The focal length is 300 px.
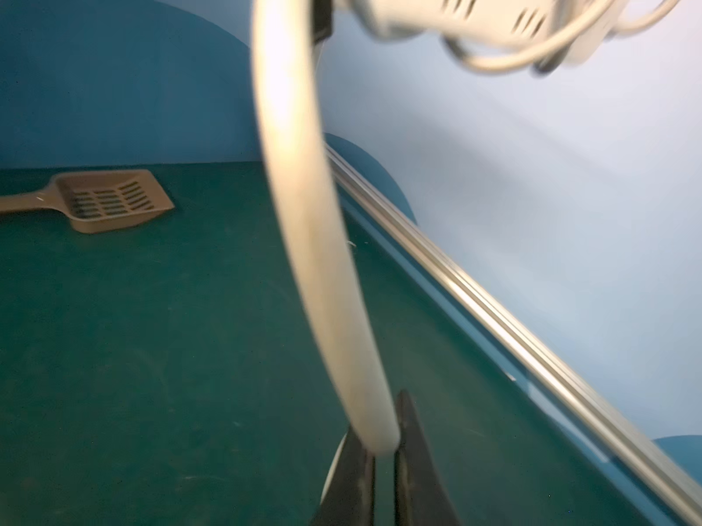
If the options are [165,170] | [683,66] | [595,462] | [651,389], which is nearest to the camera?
[683,66]

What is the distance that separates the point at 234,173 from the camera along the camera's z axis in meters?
0.581

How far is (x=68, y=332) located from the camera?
0.294 metres

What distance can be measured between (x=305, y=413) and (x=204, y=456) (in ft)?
0.298

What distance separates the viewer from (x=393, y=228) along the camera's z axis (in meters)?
0.496

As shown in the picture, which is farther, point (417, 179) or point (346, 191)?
point (346, 191)

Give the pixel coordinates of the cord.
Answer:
(309, 228)

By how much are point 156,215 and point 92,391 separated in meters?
0.226

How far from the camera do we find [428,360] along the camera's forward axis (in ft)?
1.402

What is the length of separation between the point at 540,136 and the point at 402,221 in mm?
230

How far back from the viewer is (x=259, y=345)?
0.350 meters

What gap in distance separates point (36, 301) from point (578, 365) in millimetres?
632

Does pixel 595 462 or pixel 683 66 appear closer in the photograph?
pixel 683 66

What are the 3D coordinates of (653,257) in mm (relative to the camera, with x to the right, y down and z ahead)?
(365, -5, 321)

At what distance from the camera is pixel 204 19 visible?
0.444m

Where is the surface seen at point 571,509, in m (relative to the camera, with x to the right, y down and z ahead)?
(0.267, 0.277, 0.345)

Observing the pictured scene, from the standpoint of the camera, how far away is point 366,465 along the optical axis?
0.230ft

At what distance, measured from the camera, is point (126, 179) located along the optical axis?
0.435 meters
